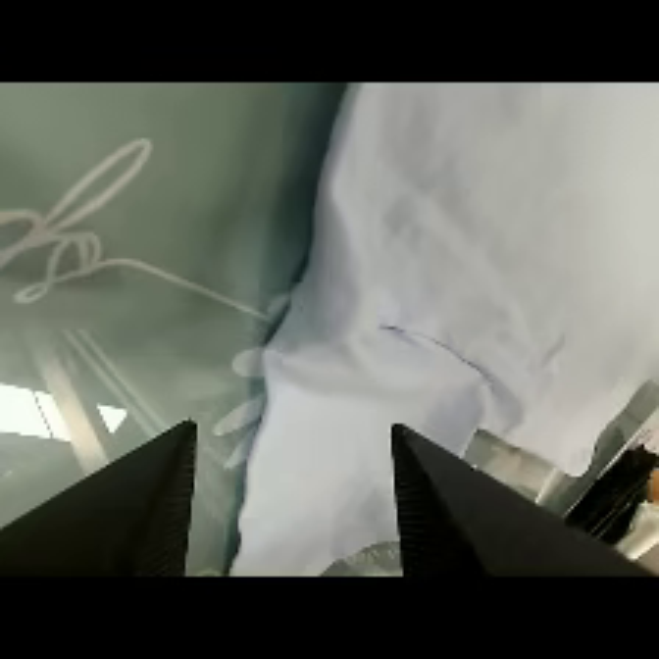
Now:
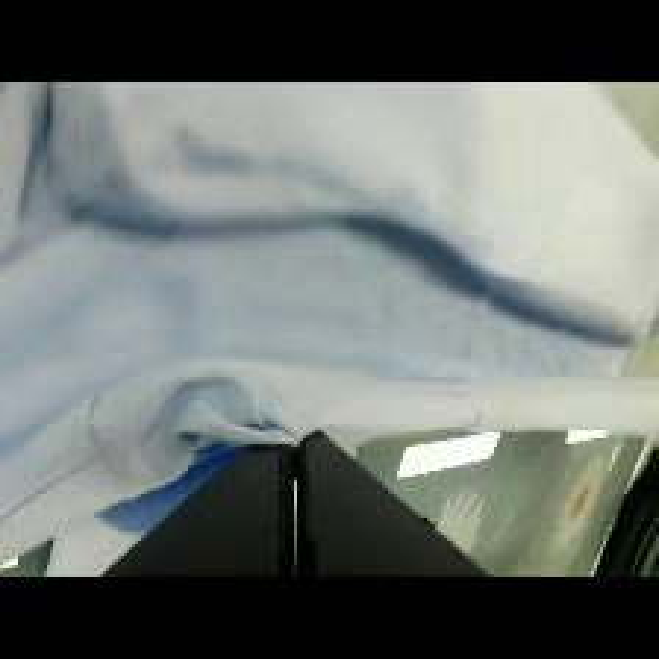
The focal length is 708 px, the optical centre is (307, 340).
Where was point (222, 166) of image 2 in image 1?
out of view
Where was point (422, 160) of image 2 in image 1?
out of view
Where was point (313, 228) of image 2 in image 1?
out of view
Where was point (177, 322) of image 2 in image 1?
out of view
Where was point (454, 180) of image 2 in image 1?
out of view
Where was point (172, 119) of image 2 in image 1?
out of view
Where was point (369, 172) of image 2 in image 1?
out of view
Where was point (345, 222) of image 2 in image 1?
out of view
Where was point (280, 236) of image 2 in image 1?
out of view
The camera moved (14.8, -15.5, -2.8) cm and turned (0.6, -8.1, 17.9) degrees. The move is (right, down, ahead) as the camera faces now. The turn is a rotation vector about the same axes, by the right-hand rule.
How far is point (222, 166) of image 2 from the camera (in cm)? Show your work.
In image 1: out of view, so can't triangulate
Depth by eye ~ 25.0 cm
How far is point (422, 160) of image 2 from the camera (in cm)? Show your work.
In image 1: out of view, so can't triangulate
Depth by eye ~ 32.7 cm
